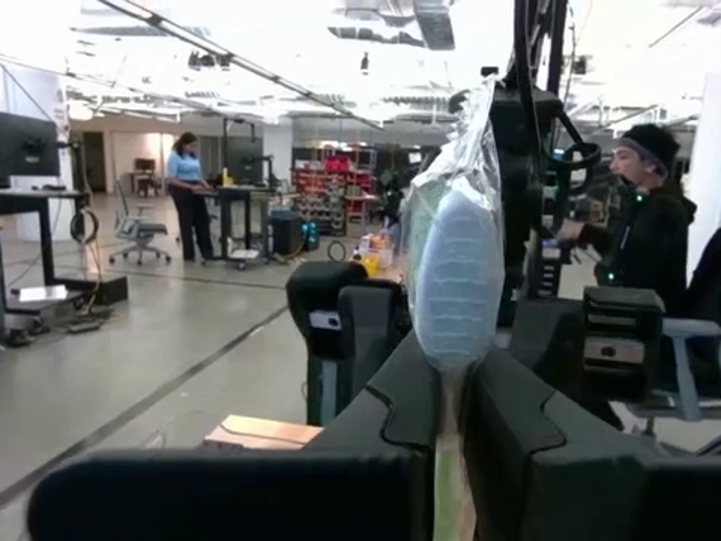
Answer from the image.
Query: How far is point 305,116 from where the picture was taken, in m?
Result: About 5.8 metres.
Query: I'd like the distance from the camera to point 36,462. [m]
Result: About 2.2 metres.
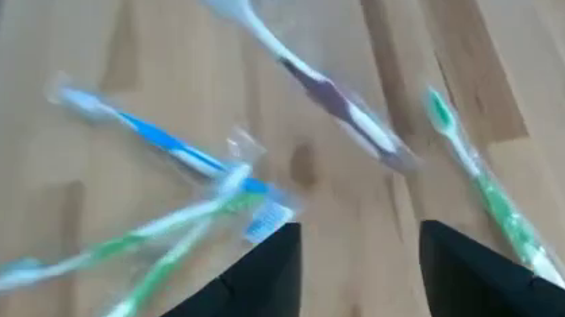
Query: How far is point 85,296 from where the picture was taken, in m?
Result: About 0.3 metres.
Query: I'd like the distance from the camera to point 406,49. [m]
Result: About 0.3 metres.
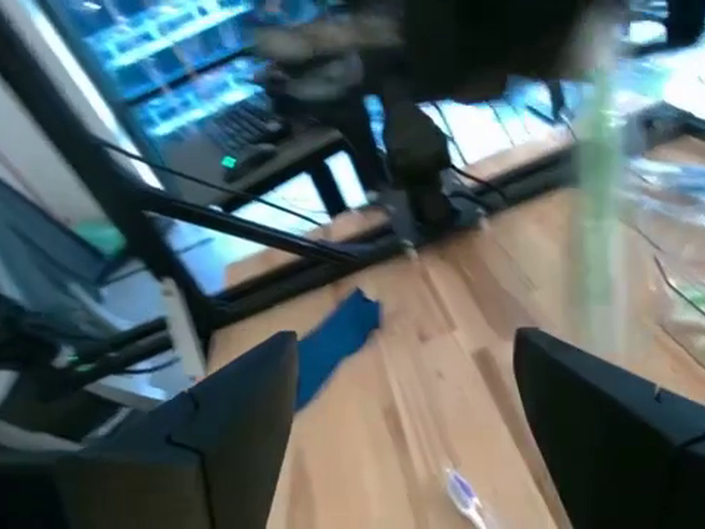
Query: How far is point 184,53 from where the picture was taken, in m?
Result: About 3.3 metres.
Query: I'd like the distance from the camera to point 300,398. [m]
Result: About 0.5 metres.
